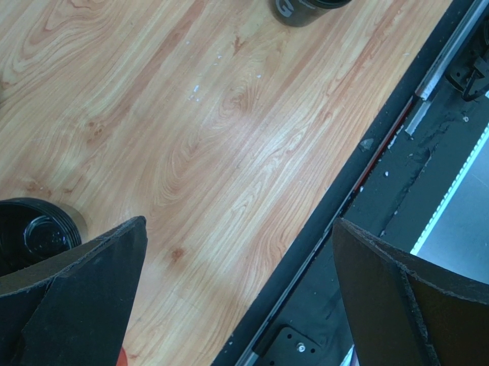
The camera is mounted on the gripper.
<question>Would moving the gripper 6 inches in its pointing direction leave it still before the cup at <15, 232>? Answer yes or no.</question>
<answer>no</answer>
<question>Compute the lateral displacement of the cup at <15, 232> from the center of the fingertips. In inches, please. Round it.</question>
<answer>9 inches left</answer>
